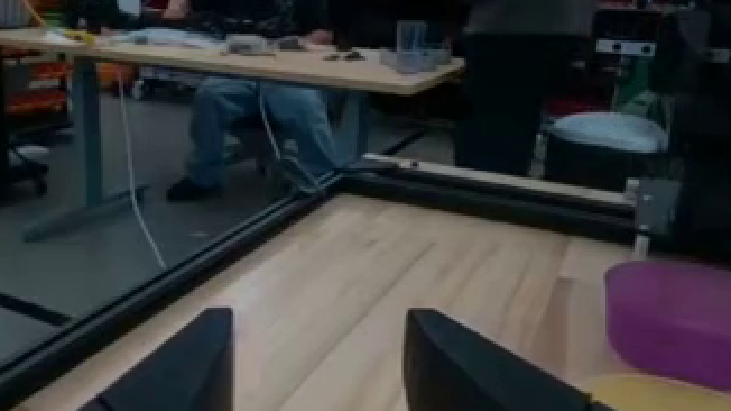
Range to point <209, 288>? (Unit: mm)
Around 572mm.
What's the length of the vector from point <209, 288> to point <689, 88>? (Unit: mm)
It comes to 381mm.
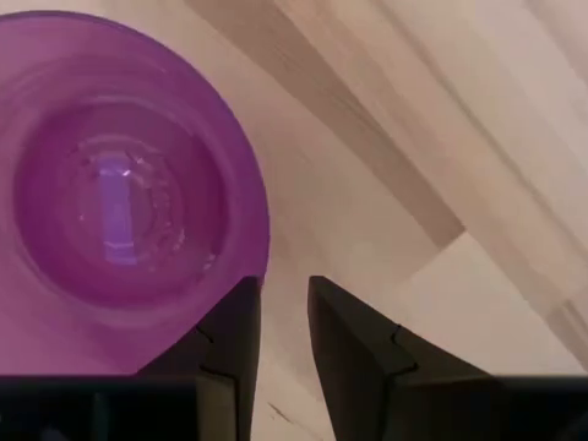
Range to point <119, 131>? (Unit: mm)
Around 148mm.
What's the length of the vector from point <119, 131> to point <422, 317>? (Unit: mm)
It comes to 145mm.
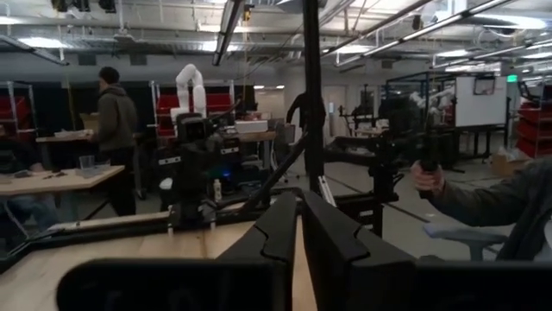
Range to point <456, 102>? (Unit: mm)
Around 4533mm.
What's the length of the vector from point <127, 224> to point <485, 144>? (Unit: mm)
It comes to 5972mm.
